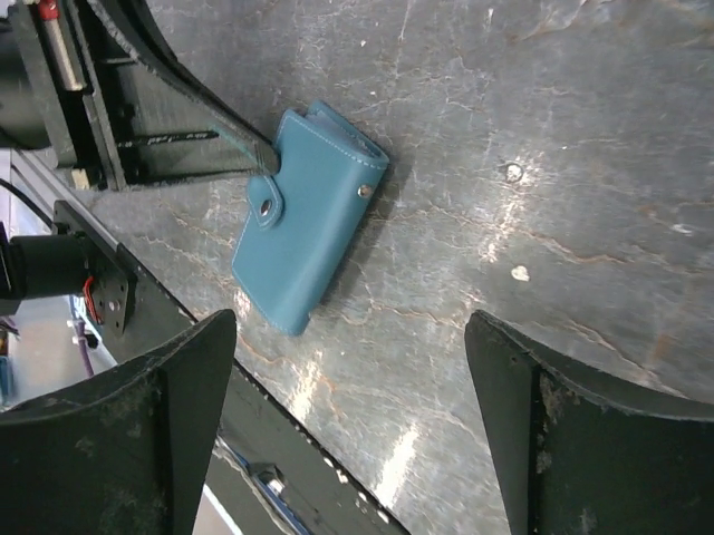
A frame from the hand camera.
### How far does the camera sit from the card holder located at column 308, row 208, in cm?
Approx. 22.0 cm.

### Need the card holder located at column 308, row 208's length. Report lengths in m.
Approx. 0.113 m.

